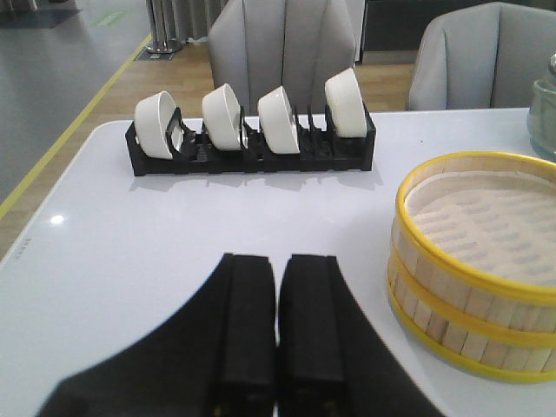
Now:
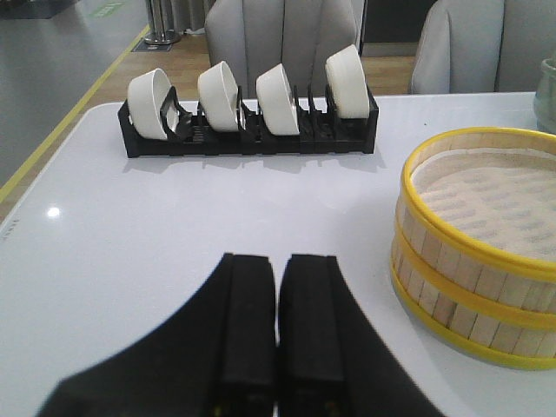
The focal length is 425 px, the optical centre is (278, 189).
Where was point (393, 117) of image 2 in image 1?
[391, 134]
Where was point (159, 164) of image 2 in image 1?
[164, 182]
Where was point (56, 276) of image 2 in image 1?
[69, 294]
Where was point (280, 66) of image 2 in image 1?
[280, 88]
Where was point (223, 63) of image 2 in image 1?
[226, 86]
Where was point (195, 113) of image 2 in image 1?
[198, 132]
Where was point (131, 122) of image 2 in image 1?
[138, 142]
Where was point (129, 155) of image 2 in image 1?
[136, 174]
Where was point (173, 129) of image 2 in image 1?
[177, 149]
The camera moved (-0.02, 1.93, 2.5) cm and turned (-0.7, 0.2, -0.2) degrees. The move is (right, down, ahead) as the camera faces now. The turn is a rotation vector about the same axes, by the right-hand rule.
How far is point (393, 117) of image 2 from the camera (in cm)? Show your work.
Match in image 1: (391, 134)
Lens distortion: small
Corrected for the turn = (391, 134) rotated by (0.7, -0.2, 0.2) degrees = (390, 129)
Disparity in y = 129 − 117 = 12 px
Pixels from centre = 129 − 189 = -60 px
Depth = (focal length × move down − pixels from centre × move ahead) / disparity = (425 × 1.93 − (-60) × 2.5) / 12 = (820.25 − (-150)) / 12 = 970.25 / 12 = 80.9 cm
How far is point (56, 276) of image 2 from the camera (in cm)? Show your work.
Match in image 1: (69, 294)
Lens distortion: small
Corrected for the turn = (69, 294) rotated by (0.7, -0.2, 0.2) degrees = (67, 288)
Disparity in y = 288 − 276 = 12 px
Pixels from centre = 288 − 189 = 99 px
Depth = (focal length × move down − pixels from centre × move ahead) / disparity = (425 × 1.93 − 99 × 2.5) / 12 = (820.25 − 247.5) / 12 = 572.75 / 12 = 47.7 cm
